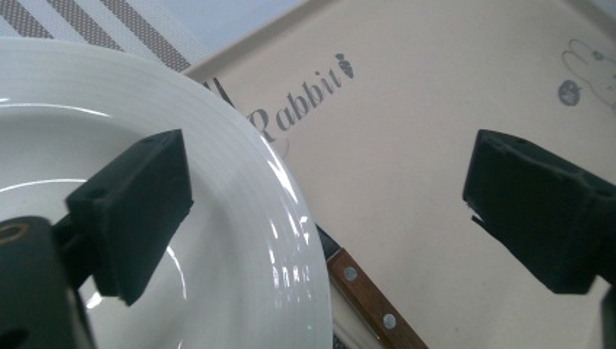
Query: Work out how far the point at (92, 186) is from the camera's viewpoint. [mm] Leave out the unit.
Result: 64
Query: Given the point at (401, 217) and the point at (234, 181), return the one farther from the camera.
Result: point at (401, 217)
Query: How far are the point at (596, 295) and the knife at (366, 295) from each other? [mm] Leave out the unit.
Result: 150
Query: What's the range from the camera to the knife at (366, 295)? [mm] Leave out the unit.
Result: 142
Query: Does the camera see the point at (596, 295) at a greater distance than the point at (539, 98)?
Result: No
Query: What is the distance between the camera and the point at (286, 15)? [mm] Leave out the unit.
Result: 206
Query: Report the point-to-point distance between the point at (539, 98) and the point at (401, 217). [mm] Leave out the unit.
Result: 163
